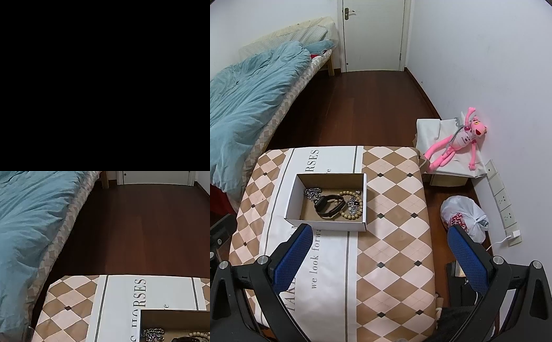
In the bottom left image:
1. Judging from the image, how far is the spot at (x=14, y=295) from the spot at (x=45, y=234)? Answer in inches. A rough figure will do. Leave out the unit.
10
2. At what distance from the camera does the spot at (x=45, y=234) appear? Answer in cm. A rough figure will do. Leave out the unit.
63
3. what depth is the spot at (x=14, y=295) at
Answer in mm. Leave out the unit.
437
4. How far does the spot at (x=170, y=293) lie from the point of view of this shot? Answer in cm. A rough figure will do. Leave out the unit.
46
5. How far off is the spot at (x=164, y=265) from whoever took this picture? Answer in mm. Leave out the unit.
1187
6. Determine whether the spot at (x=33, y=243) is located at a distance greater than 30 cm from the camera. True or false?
true
